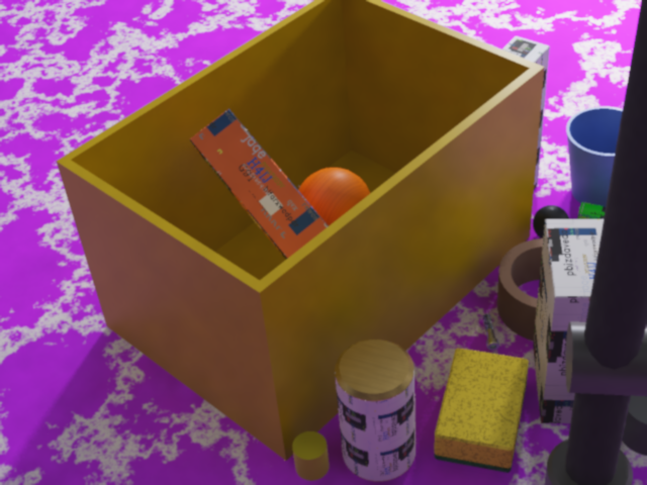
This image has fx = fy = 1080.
The sponge at (481, 410) and the can at (376, 409) are 12.6 cm apart.
The box at (258, 184) and the cylinder at (310, 456) are 25.0 cm apart.
The spot at pixel (11, 156) and the spot at pixel (407, 111) are 50.5 cm apart.
The spot at pixel (374, 122) and the spot at pixel (317, 33) are 13.6 cm apart.
The spot at pixel (122, 327) and the spot at pixel (420, 269) are 30.7 cm apart.
The camera sees the cylinder at (310, 456) at a depth of 94.1 cm.
